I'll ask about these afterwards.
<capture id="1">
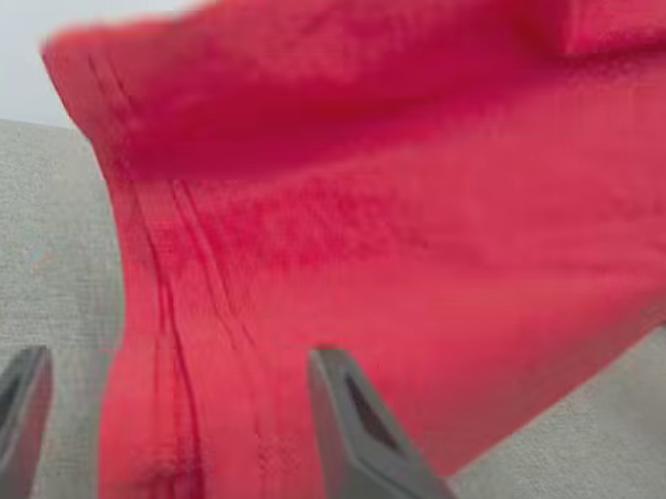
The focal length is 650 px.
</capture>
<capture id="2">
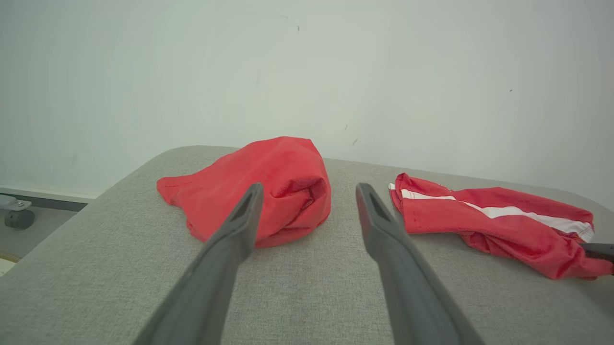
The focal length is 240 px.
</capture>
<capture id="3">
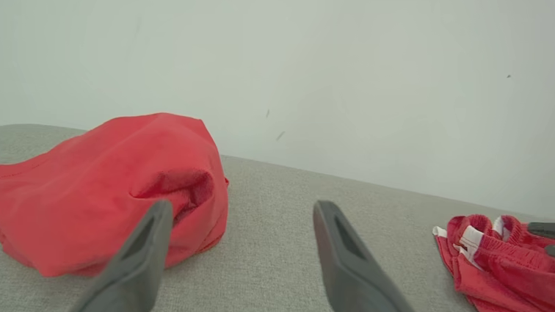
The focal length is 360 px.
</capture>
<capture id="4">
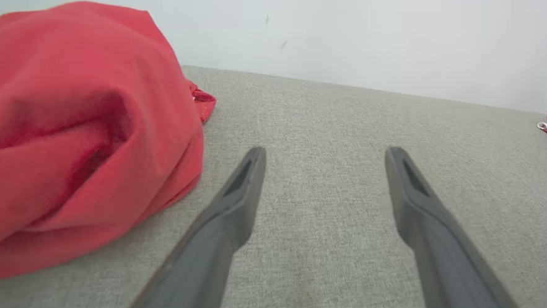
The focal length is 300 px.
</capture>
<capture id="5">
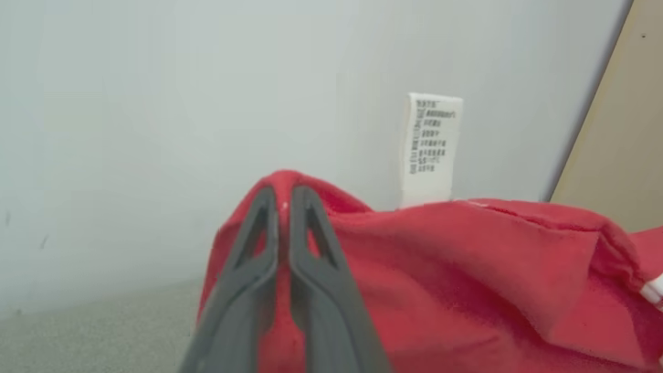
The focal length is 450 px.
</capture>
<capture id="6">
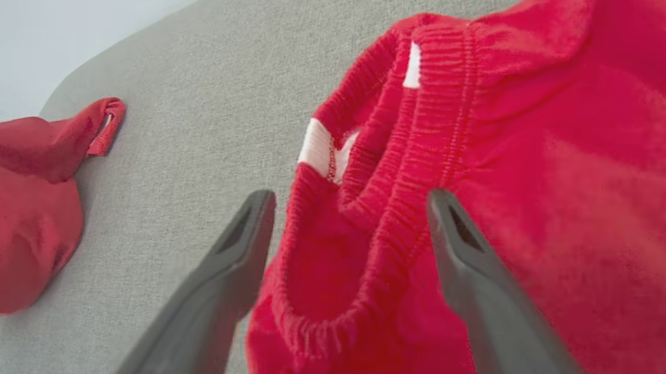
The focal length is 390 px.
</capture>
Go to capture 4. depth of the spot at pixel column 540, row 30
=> The spot at pixel column 540, row 30 sits about 52.6 centimetres away.
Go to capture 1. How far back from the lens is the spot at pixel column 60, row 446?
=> Approximately 19.2 centimetres.
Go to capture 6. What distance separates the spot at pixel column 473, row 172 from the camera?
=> Approximately 12.8 centimetres.
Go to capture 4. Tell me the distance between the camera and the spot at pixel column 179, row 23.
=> It's 44.1 centimetres away.
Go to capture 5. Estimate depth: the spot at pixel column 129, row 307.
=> The camera is 38.7 centimetres from the spot at pixel column 129, row 307.
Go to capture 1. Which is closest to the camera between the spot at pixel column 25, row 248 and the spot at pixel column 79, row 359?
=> Closer: the spot at pixel column 79, row 359
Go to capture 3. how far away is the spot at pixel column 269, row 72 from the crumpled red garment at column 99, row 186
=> 41.2 centimetres or so.
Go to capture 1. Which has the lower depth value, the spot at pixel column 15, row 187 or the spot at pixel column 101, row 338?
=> The spot at pixel column 101, row 338, by the look of it.
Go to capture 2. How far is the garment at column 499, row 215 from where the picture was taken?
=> It's roughly 31.4 centimetres from the lens.
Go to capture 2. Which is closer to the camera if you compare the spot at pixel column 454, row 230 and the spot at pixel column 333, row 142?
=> The spot at pixel column 454, row 230, by the look of it.
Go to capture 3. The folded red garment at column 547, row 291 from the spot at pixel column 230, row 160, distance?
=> Around 34.4 centimetres.
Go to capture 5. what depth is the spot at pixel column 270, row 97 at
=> 55.4 centimetres or so.
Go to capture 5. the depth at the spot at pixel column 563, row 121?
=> I'd estimate 118.1 centimetres.
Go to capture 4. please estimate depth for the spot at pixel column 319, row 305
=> Roughly 15.7 centimetres.
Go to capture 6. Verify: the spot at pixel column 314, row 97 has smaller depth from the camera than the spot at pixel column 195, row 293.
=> no
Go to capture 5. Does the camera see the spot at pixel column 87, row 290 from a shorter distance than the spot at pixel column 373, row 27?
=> yes
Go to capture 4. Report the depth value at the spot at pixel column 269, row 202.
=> It's roughly 20.1 centimetres from the lens.
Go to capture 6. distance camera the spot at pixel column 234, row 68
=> That's 27.8 centimetres.
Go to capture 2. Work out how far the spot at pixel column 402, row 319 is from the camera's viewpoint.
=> Estimated at 6.0 centimetres.
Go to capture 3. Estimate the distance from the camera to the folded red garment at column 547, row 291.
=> It's roughly 30.0 centimetres from the lens.
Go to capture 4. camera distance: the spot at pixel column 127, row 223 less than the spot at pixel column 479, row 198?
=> yes
